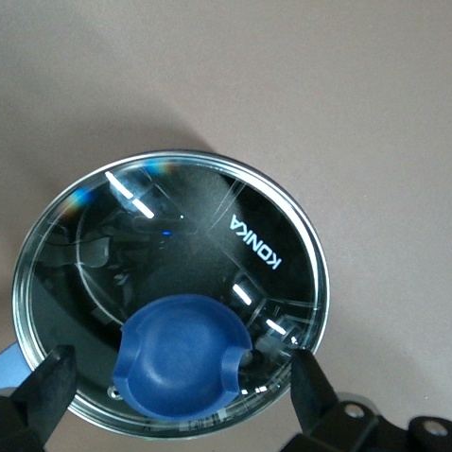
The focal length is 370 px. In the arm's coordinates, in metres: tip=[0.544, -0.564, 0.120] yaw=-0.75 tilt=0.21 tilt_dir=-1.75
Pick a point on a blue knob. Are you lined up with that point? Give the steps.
Blue knob: at (181, 355)
Spot straight below the gripper: (184, 369)
Error right in the picture ≈ -0.002 m
Error up in the picture ≈ 0.011 m
Picture right, in the arm's axes = (cos(yaw), sin(yaw)) = (cos(-0.75), sin(-0.75)) = (0.732, -0.682)
Picture up, in the arm's axes = (-sin(yaw), cos(yaw)) = (0.682, 0.732)
Move = error right * picture right + error up * picture up = -0.002 * (0.732, -0.682) + 0.011 * (0.682, 0.732) = (0.006, 0.009) m
New position = tip + move = (0.544, -0.564) + (0.006, 0.009) = (0.550, -0.555) m
Length of the move = sqrt(0.006^2 + 0.009^2) = 0.011 m
Lined up (within 0.02 m)? 0.011 < 0.02, so yes
